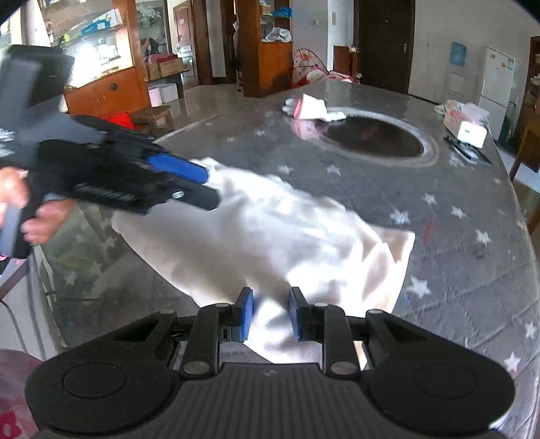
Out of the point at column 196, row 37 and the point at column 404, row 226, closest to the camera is the point at column 404, row 226.
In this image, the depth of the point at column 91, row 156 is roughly 12.2 cm.
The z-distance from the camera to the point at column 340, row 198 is 29.4 cm.
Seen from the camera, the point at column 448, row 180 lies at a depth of 33.0 cm.
